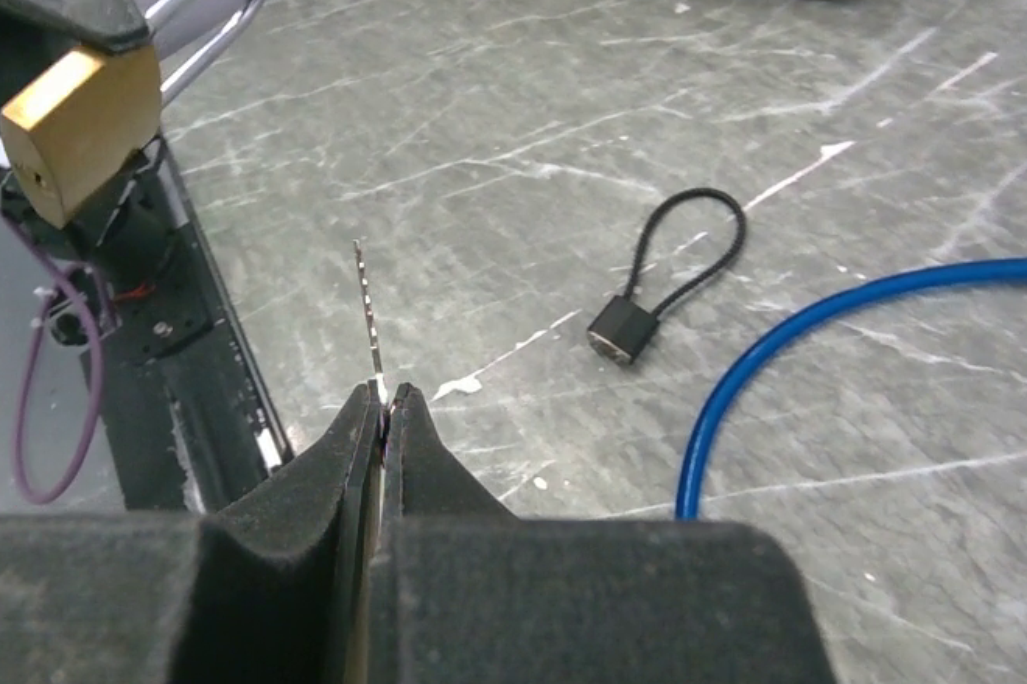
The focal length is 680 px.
Please report the distance between the lens and the brass padlock seen at (80, 117). Give it in cm. Just the number. 17.4
How wide is the brass padlock seen at (80, 117) from the gripper's point of view (cm)? Just the number. 3.2
What's the overall length of the brass padlock seen at (80, 117) (cm)? Just the number. 5.3
